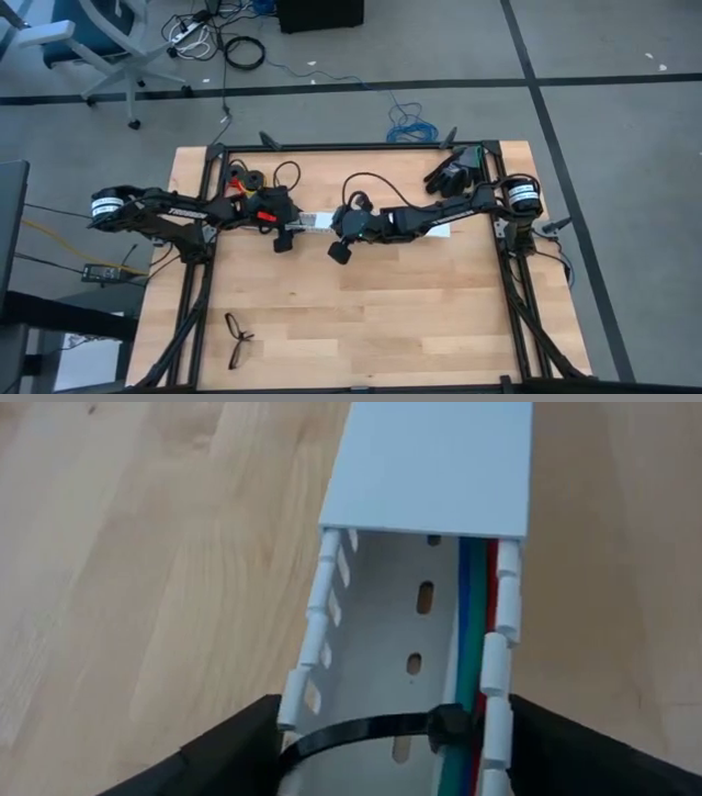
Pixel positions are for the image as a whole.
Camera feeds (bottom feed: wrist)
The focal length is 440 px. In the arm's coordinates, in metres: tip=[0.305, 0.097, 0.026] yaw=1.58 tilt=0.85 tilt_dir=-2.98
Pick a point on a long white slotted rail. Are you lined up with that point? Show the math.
Long white slotted rail: pixel (380, 648)
Going straight down, the gripper lands at: (396, 713)
Gap right in the picture ≈ -0.006 m
Gap up in the picture ≈ 0.028 m
Picture right, in the arm's axes = (cos(yaw), sin(yaw)) = (cos(1.58), sin(1.58)) = (-0.009, 1.000)
Picture up, in the arm's axes = (-sin(yaw), cos(yaw)) = (-1.000, -0.009)
Move = gap right * picture right + gap up * picture up = -0.006 * (-0.009, 1.000) + 0.028 * (-1.000, -0.009) = (-0.028, -0.006) m
Goal = tip + move = (0.305, 0.097) + (-0.028, -0.006) = (0.277, 0.091) m
Distance to move = sqrt((-0.028)^2 + (-0.006)^2) = 0.029 m
Lined up (within 0.02 m)? 0.029 >= 0.02, so no
